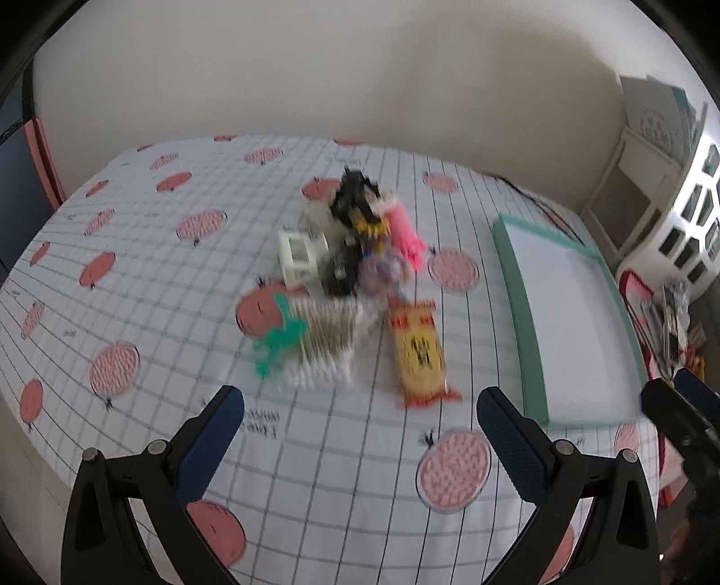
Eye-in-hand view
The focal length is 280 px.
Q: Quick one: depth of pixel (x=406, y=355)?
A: 8.2in.
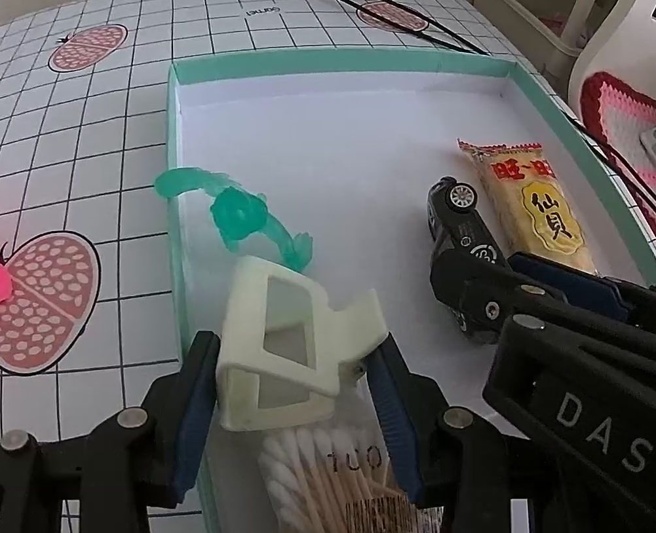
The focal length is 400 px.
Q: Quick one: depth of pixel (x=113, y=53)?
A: 9.0in.
